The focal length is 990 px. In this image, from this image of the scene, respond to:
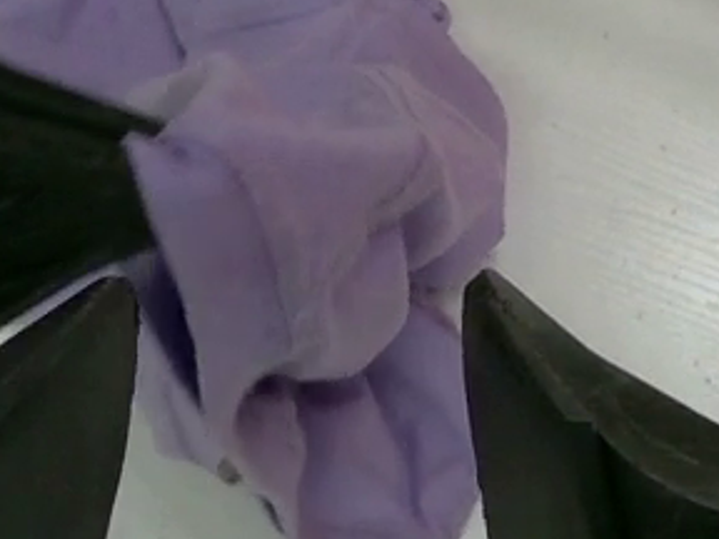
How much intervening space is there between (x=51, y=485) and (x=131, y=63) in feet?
1.10

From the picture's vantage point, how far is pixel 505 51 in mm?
432

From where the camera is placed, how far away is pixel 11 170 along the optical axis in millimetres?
159

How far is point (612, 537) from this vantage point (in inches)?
2.93

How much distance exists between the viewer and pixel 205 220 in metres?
0.18

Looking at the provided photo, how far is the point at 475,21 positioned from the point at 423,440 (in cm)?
19.0

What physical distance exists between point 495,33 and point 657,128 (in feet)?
0.27

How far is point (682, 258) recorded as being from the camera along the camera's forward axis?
1.290ft

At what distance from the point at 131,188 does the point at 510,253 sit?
0.26 meters

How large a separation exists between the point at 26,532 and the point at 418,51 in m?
0.32

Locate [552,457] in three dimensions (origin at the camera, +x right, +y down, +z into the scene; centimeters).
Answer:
(1.8, 1.7, 9.3)

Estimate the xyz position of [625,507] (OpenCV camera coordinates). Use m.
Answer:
(0.019, 0.017, 0.072)

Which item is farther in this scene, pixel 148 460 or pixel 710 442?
pixel 148 460

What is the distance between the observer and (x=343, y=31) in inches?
15.35

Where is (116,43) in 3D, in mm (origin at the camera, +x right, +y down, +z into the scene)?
(-106, -98, 417)

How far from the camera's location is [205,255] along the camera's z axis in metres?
0.18

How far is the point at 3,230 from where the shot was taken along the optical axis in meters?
0.17

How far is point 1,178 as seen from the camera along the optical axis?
0.520 ft
